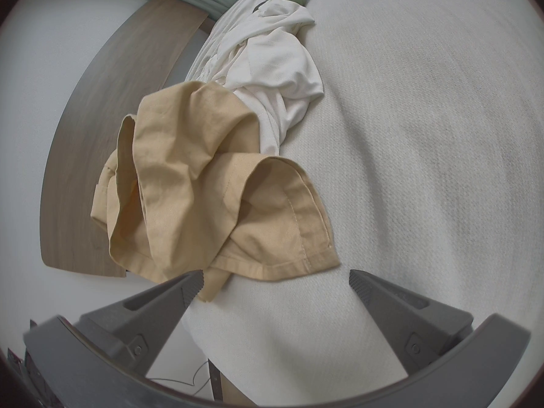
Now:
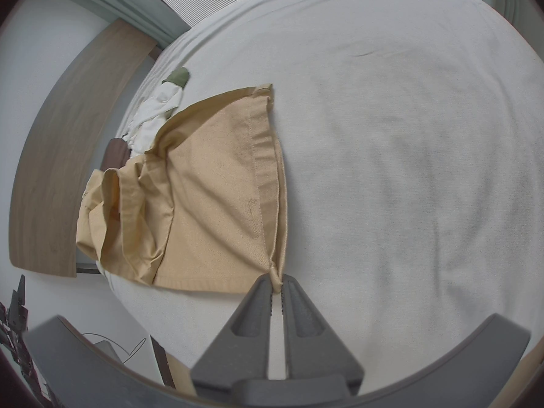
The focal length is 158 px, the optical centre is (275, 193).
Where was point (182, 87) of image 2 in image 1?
[302, 5]
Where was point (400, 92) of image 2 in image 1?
out of view
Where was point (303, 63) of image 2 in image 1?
out of view
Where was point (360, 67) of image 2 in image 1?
out of view
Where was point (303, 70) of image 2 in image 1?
out of view
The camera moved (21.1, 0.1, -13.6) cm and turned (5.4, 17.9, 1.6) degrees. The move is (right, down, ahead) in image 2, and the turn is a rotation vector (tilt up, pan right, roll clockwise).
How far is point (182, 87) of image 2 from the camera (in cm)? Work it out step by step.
Same point in image 1: (302, 5)
Lens distortion: too large to triangulate
Depth by eye ≈ 30.8 cm
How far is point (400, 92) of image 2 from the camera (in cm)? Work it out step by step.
Same point in image 1: out of view, so can't triangulate
Depth by eye ≈ 11.8 cm
